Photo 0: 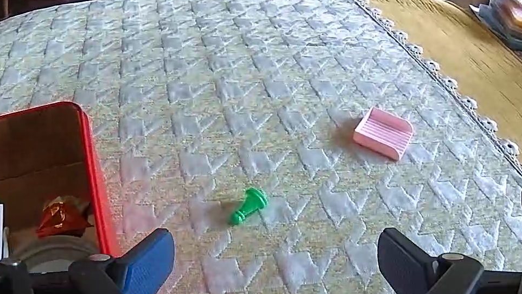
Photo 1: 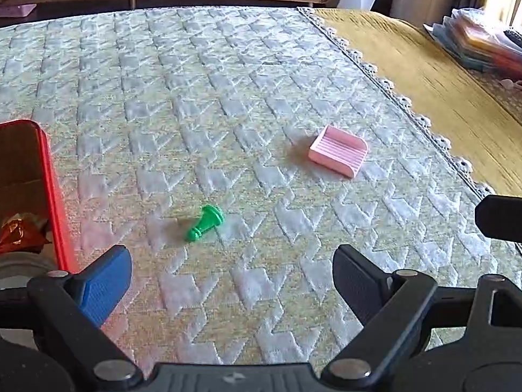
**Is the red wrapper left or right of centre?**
left

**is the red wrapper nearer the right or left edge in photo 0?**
left

